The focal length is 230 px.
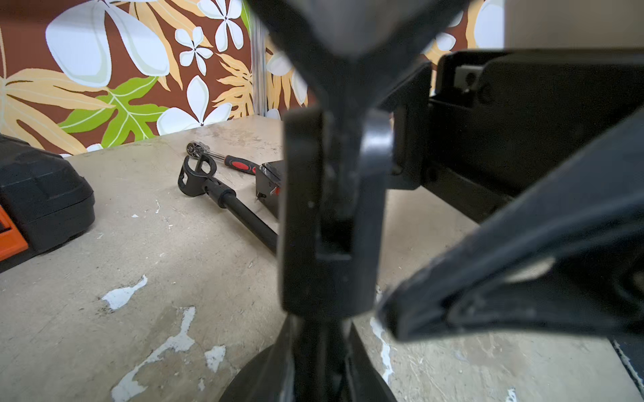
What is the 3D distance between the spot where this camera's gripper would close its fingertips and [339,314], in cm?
5.2

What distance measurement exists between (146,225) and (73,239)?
2.37 inches

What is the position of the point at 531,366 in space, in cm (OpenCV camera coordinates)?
(16.2, 12.2, 17.2)

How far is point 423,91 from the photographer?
4.35 inches

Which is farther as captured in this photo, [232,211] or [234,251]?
[232,211]

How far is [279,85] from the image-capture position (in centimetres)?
73.8

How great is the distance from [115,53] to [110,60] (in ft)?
0.05

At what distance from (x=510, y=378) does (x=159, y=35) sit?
718mm

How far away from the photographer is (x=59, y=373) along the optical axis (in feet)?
0.45

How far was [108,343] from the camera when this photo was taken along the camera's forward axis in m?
0.15

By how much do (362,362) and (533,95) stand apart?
0.315 ft

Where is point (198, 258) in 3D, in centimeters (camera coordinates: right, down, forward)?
(-12.0, 5.7, 22.3)

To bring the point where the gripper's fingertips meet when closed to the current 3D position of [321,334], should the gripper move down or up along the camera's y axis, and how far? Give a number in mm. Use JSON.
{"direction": "up", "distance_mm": 18}

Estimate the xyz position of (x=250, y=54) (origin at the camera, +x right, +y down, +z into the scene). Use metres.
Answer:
(-0.214, -0.417, 0.698)

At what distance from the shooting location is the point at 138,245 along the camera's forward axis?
0.23 m

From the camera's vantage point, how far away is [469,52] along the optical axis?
0.11 metres

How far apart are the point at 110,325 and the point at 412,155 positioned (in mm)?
234

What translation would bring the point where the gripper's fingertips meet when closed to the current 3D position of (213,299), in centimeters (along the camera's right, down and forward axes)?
(-9.0, 2.9, 9.4)

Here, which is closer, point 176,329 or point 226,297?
point 176,329

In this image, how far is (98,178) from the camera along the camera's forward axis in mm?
322

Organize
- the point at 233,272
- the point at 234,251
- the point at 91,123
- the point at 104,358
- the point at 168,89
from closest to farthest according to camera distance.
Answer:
the point at 104,358, the point at 233,272, the point at 234,251, the point at 91,123, the point at 168,89

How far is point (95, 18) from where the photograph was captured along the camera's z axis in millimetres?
381

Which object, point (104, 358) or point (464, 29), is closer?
point (104, 358)

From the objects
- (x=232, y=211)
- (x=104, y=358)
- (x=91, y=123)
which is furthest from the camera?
(x=91, y=123)

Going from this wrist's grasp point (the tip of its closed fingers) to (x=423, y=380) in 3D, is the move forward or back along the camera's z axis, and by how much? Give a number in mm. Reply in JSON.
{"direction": "forward", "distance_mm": 61}

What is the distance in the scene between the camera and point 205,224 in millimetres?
264

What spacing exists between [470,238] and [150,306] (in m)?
0.22
